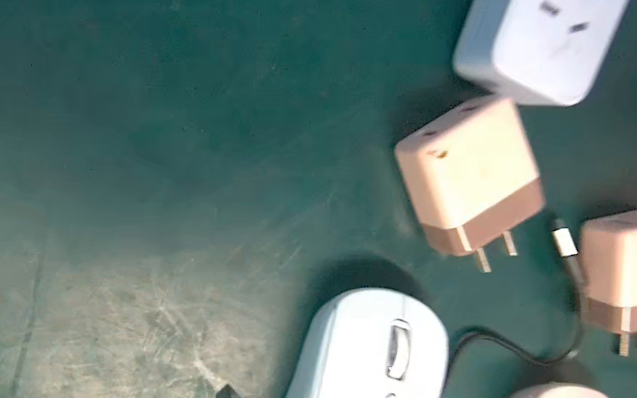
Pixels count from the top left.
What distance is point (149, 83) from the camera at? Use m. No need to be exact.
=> 0.17
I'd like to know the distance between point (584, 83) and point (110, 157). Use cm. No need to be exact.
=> 17
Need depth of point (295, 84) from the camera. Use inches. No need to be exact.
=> 7
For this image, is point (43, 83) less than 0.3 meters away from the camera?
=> yes
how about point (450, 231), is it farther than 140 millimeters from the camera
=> yes
